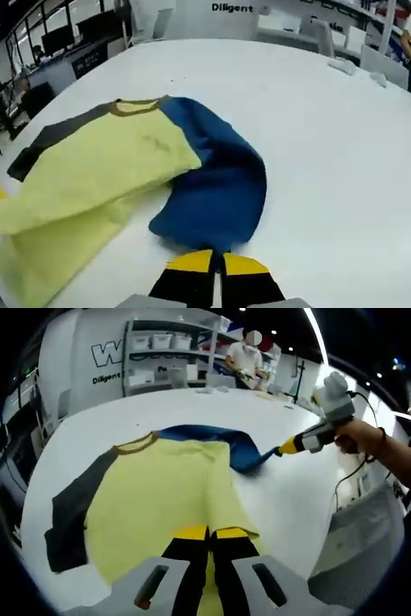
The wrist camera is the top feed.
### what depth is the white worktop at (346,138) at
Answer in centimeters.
28.1 cm.

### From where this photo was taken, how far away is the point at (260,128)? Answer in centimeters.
30.2 cm.

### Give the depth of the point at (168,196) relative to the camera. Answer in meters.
0.216 m.

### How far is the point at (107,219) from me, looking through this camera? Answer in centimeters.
19.5 cm.

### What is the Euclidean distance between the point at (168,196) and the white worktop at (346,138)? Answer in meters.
0.323 m.

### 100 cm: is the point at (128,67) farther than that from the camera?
Nope.

